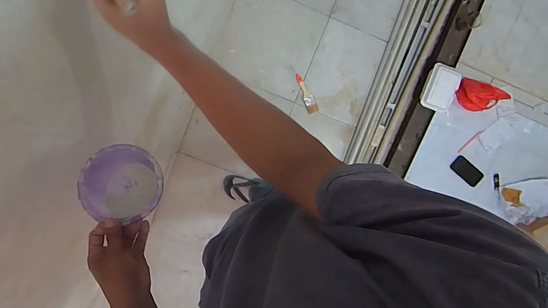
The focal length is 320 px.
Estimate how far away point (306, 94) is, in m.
1.420
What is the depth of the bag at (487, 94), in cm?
141.5
